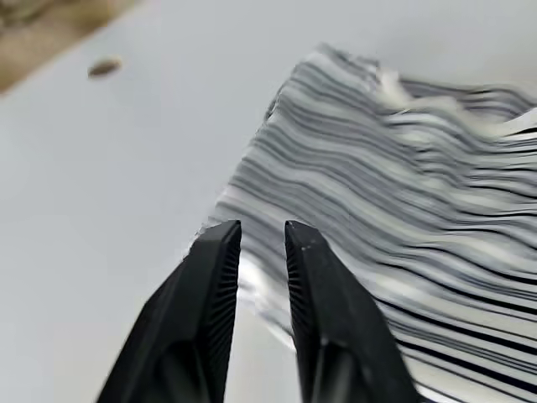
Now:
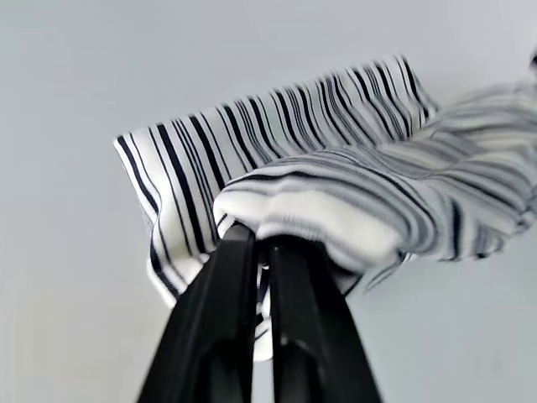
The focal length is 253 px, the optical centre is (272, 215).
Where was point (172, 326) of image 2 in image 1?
on the gripper
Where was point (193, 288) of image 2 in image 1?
on the gripper
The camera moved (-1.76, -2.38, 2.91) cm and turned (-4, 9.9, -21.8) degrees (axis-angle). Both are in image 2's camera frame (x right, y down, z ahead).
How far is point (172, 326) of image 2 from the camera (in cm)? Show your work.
In image 1: it moves with the camera, so can't triangulate
Depth ≈ 5.6 cm
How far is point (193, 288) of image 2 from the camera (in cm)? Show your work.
In image 1: it moves with the camera, so can't triangulate
Depth ≈ 6.2 cm
